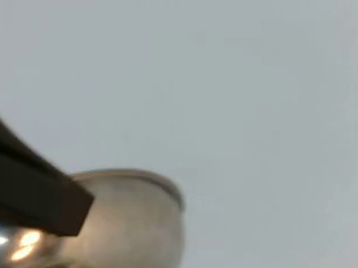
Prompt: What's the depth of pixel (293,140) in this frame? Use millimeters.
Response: 503

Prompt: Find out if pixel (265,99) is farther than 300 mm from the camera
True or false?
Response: True.

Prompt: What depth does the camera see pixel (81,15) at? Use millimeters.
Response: 622

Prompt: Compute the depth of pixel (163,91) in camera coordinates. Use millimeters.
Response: 575

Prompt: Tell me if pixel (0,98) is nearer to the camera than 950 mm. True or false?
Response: True.

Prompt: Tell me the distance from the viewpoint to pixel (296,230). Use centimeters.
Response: 51.0

